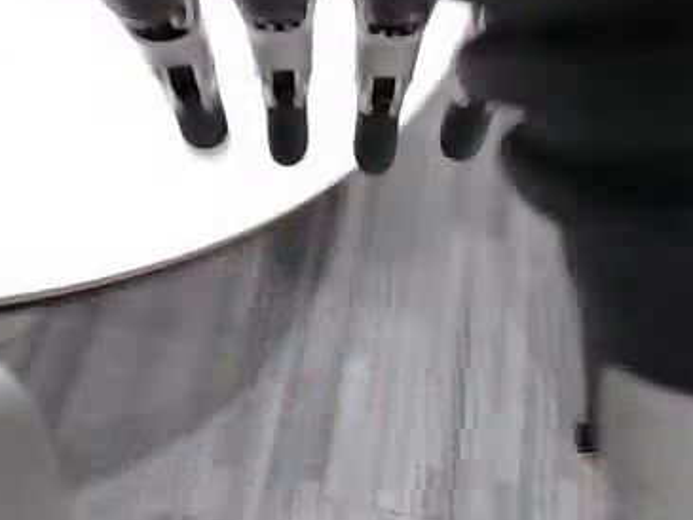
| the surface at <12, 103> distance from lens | 13.3 centimetres |
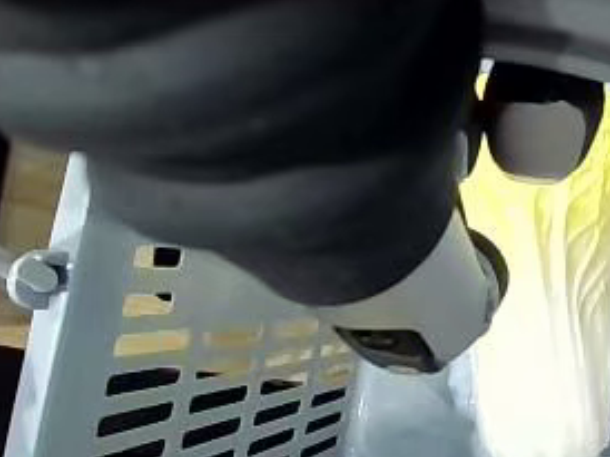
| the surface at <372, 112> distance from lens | 5.9 centimetres |
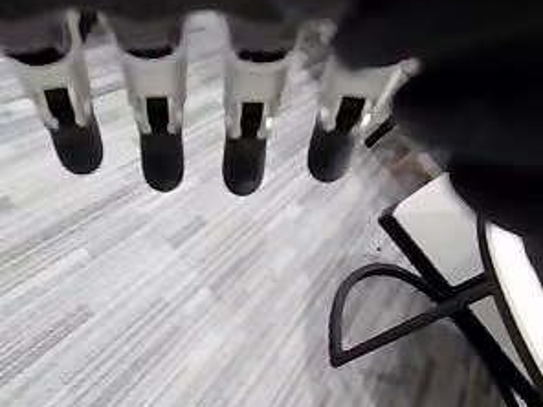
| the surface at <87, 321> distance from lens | 66.6 centimetres |
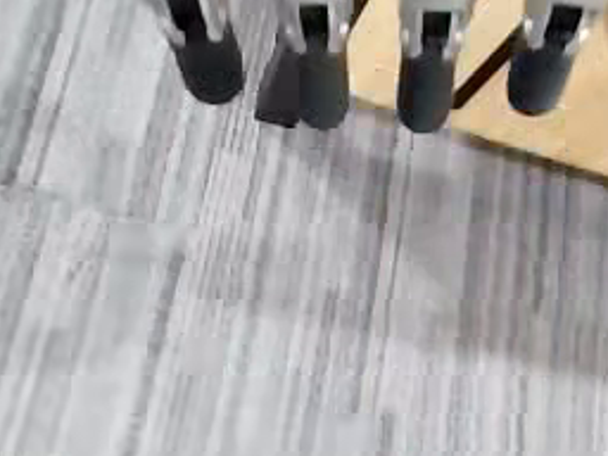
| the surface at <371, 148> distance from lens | 57.2 centimetres |
